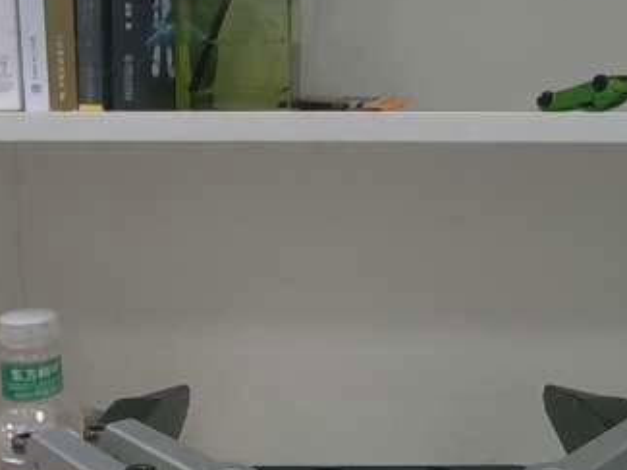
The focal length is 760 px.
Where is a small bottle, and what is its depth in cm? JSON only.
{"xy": [238, 33], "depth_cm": 57.4}
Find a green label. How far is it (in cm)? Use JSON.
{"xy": [24, 380], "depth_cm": 52.8}
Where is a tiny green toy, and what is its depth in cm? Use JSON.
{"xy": [606, 91], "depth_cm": 57.8}
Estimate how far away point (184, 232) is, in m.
0.73
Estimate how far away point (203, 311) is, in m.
0.74
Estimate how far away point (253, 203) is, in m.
0.72
